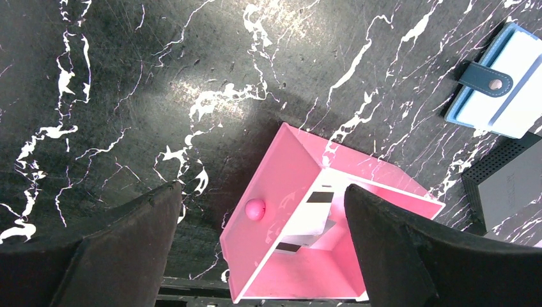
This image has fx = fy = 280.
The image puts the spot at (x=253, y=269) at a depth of 22.6cm.
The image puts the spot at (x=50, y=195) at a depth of 21.6cm.
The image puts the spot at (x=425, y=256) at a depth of 7.4cm.
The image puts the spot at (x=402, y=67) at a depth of 25.4cm.
